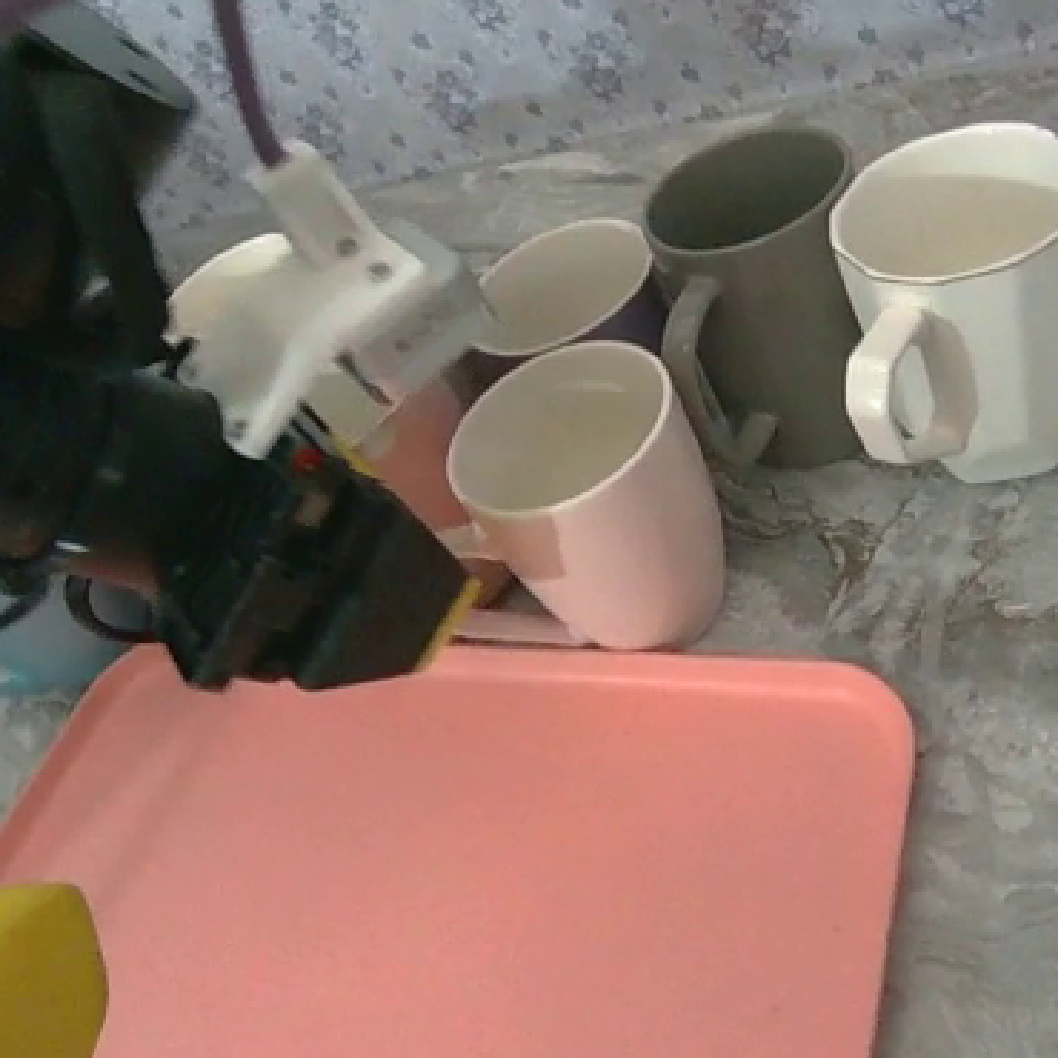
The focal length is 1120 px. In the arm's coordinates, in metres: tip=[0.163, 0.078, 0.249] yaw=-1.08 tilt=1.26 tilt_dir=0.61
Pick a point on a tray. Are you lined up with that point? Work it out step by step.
Tray: pixel (504, 919)
Going straight down, the gripper lands: below the image
Gap right in the image ≈ -0.138 m
Gap up in the image ≈ 0.128 m
Image right, in the arm's axes = (cos(yaw), sin(yaw)) = (cos(-1.08), sin(-1.08)) = (0.471, -0.882)
Image up, in the arm's axes = (-sin(yaw), cos(yaw)) = (0.882, 0.471)
Move = gap right · image right + gap up · image up = -0.138 · (0.471, -0.882) + 0.128 · (0.882, 0.471) = (0.048, 0.182) m
Goal = tip + move = (0.163, 0.078) + (0.048, 0.182) = (0.211, 0.260) m
Distance to move = √(0.048² + 0.182²) = 0.188 m
Lined up (within 0.02 m)? 0.188 ≥ 0.02, so no
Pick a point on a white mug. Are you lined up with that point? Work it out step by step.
White mug: pixel (624, 498)
Going straight down, the gripper lands: below the image
Gap right in the image ≈ -0.059 m
Gap up in the image ≈ 0.213 m
Image right, in the arm's axes = (cos(yaw), sin(yaw)) = (cos(-1.08), sin(-1.08)) = (0.471, -0.882)
Image up, in the arm's axes = (-sin(yaw), cos(yaw)) = (0.882, 0.471)
Move = gap right · image right + gap up · image up = -0.059 · (0.471, -0.882) + 0.213 · (0.882, 0.471) = (0.160, 0.152) m
Goal = tip + move = (0.163, 0.078) + (0.160, 0.152) = (0.323, 0.230) m
Distance to move = √(0.160² + 0.152²) = 0.221 m
Lined up (within 0.02 m)? 0.221 ≥ 0.02, so no
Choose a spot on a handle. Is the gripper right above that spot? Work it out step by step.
Handle: pixel (905, 333)
Going straight down, the gripper lands: below the image
Gap right in the image ≈ 0.038 m
Gap up in the image ≈ 0.241 m
Image right, in the arm's axes = (cos(yaw), sin(yaw)) = (cos(-1.08), sin(-1.08)) = (0.471, -0.882)
Image up, in the arm's axes = (-sin(yaw), cos(yaw)) = (0.882, 0.471)
Move = gap right · image right + gap up · image up = 0.038 · (0.471, -0.882) + 0.241 · (0.882, 0.471) = (0.230, 0.080) m
Goal = tip + move = (0.163, 0.078) + (0.230, 0.080) = (0.393, 0.158) m
Distance to move = √(0.230² + 0.080²) = 0.244 m
Lined up (within 0.02 m)? 0.244 ≥ 0.02, so no
